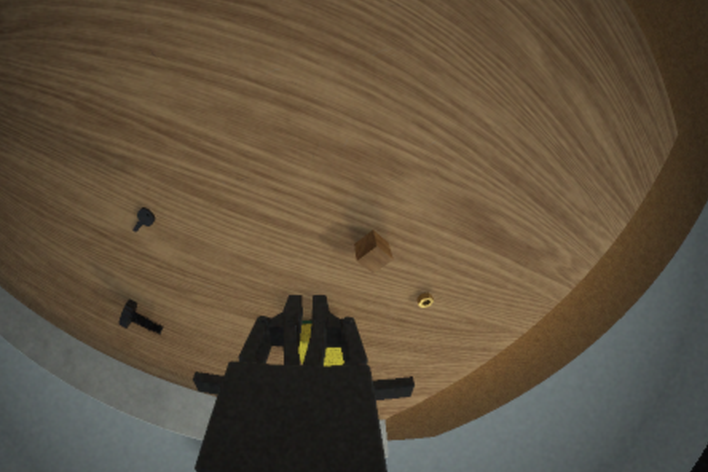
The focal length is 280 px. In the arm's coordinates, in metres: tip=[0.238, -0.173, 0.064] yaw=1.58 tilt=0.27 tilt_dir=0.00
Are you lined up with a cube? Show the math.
Cube: pixel (373, 252)
Where the gripper would land: (312, 208)
Offset right in the image ≈ 0.060 m
Offset up in the image ≈ -0.035 m
Image right, in the arm's axes = (cos(yaw), sin(yaw)) = (cos(1.58), sin(1.58)) = (-0.009, 1.000)
Image up, in the arm's axes = (-sin(yaw), cos(yaw)) = (-1.000, -0.009)
Move = offset right · image right + offset up · image up = 0.060 · (-0.009, 1.000) + (-0.035) · (-1.000, -0.009) = (0.034, 0.060) m
New position = tip + move = (0.238, -0.173) + (0.034, 0.060) = (0.272, -0.113) m
Length of the move = √(0.034² + 0.060²) = 0.069 m
Lined up (within 0.02 m)? 0.069 ≥ 0.02, so no
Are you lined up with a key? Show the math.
Key: pixel (144, 219)
Where the gripper would land: (312, 208)
Offset right in the image ≈ -0.194 m
Offset up in the image ≈ -0.009 m
Image right, in the arm's axes = (cos(yaw), sin(yaw)) = (cos(1.58), sin(1.58)) = (-0.009, 1.000)
Image up, in the arm's axes = (-sin(yaw), cos(yaw)) = (-1.000, -0.009)
Move = offset right · image right + offset up · image up = -0.194 · (-0.009, 1.000) + (-0.009) · (-1.000, -0.009) = (0.011, -0.194) m
New position = tip + move = (0.238, -0.173) + (0.011, -0.194) = (0.249, -0.367) m
Length of the move = √(0.011² + (-0.194)²) = 0.194 m
Lined up (within 0.02 m)? 0.194 ≥ 0.02, so no
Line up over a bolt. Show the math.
Bolt: pixel (137, 318)
Where the gripper would land: (312, 208)
Offset right in the image ≈ -0.285 m
Offset up in the image ≈ -0.185 m
Image right, in the arm's axes = (cos(yaw), sin(yaw)) = (cos(1.58), sin(1.58)) = (-0.009, 1.000)
Image up, in the arm's axes = (-sin(yaw), cos(yaw)) = (-1.000, -0.009)
Move = offset right · image right + offset up · image up = -0.285 · (-0.009, 1.000) + (-0.185) · (-1.000, -0.009) = (0.188, -0.283) m
New position = tip + move = (0.238, -0.173) + (0.188, -0.283) = (0.426, -0.456) m
Length of the move = √(0.188² + (-0.283)²) = 0.340 m
Already lined up (within 0.02 m)? 0.340 ≥ 0.02, so no
